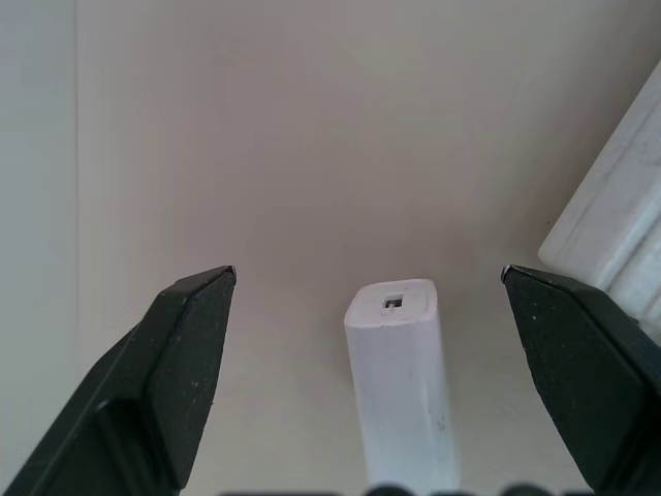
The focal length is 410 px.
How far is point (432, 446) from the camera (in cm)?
9.7
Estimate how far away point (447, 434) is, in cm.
10.0
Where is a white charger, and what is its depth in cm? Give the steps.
Location: (390, 320)
Edge pixels: (355, 395), (445, 383)
Span in pixels = sqrt((445 - 355)**2 + (395 - 383)**2) = 91 px
True span ~ 2.2 cm
Depth = focal length * true span / span in pixels = 410 * 2.2 / 91 = 9.9 cm
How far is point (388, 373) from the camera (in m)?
0.096
